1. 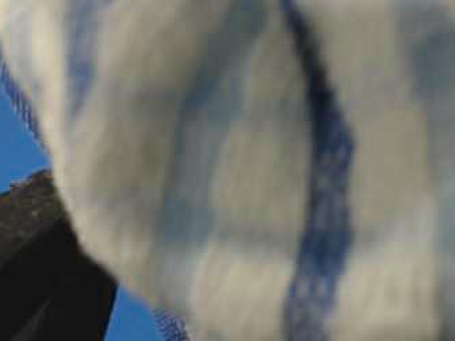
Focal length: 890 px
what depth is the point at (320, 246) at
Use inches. Along the camera's viewing axis, the point at (320, 246) is 3.2 in out.
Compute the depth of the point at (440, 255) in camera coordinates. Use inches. Along the camera's viewing axis, the point at (440, 255) is 3.1 in out.
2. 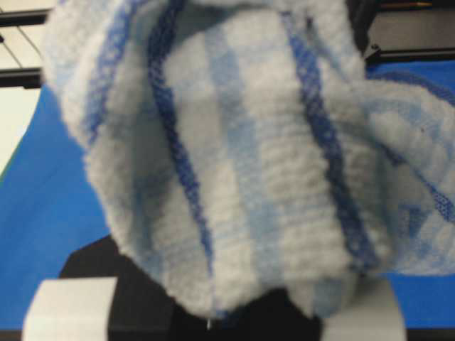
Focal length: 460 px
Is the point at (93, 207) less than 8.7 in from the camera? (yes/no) no
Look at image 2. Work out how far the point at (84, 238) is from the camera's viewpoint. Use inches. Seen from the camera, the point at (84, 238) lies at a depth of 16.7 in.
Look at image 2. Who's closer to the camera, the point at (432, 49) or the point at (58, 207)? The point at (432, 49) and the point at (58, 207) differ in depth, and the closer of them is the point at (58, 207).
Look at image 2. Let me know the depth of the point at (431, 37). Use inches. In camera coordinates, the point at (431, 37) has a depth of 24.0 in.
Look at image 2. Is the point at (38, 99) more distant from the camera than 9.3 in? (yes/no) yes
